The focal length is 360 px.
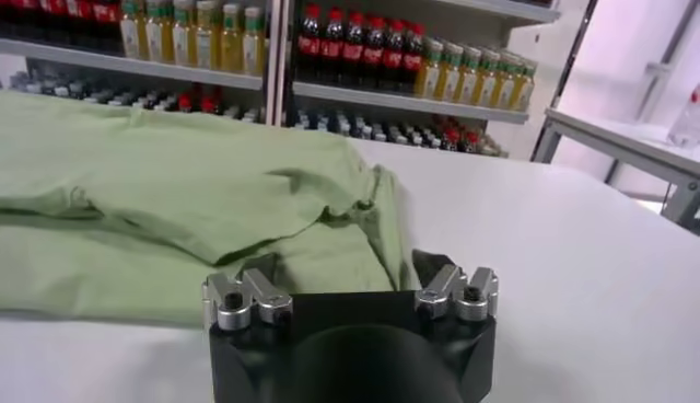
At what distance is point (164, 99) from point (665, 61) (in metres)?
2.518

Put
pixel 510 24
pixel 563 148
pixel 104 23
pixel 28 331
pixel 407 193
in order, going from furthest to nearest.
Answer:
pixel 563 148 > pixel 510 24 > pixel 104 23 > pixel 407 193 > pixel 28 331

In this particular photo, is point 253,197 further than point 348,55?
No

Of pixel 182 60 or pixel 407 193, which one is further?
pixel 182 60

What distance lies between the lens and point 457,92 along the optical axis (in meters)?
1.314

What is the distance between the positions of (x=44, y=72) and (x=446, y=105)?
1.509m

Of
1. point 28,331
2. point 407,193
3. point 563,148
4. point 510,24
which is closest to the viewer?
point 28,331

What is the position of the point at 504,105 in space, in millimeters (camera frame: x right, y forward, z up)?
(565, 1353, 374)

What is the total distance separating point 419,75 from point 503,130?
570mm

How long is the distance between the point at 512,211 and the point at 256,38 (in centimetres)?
108.7

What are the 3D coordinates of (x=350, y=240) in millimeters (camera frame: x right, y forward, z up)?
(-3, 275, -26)

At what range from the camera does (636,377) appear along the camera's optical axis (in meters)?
0.183

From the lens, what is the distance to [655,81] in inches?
44.11

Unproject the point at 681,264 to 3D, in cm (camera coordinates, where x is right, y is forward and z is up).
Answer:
(27.7, 30.3, -4.9)

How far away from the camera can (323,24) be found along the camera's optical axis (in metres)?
1.231

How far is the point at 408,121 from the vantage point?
1.559 metres

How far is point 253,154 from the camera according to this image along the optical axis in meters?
0.361

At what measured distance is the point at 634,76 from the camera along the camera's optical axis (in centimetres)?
203.3

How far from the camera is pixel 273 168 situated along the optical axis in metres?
0.334

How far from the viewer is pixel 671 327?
0.734 ft

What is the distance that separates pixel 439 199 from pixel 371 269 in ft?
0.396
